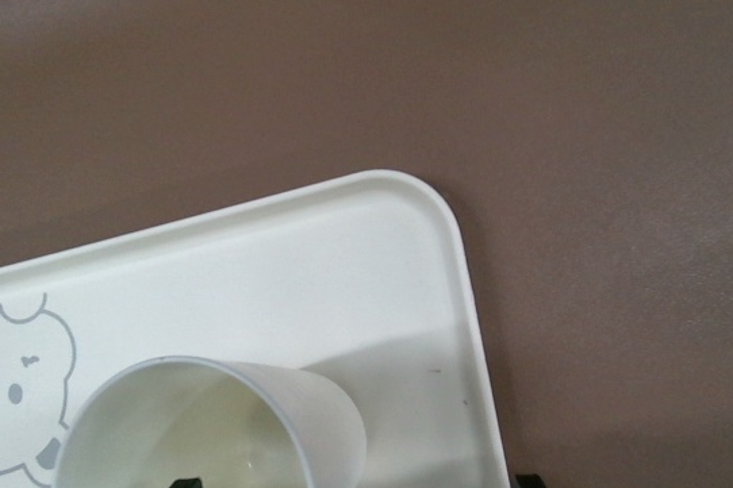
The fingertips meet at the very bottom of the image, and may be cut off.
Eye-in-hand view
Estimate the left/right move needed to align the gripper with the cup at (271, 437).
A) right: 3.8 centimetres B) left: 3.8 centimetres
B) left: 3.8 centimetres
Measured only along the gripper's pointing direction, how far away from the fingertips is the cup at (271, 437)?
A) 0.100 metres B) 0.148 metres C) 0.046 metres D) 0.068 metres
C) 0.046 metres
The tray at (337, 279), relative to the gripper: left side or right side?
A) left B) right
A) left
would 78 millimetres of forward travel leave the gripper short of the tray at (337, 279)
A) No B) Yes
A) No
